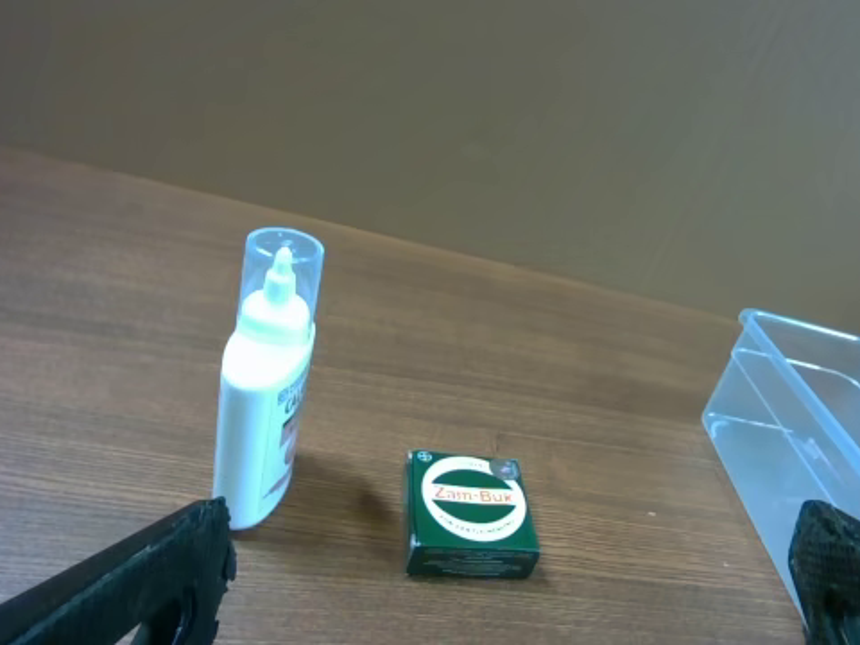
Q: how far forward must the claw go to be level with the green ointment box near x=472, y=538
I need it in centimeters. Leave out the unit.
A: 13.5
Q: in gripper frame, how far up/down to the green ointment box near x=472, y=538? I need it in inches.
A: down 5.6
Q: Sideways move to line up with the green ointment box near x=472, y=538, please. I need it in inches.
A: left 0.8
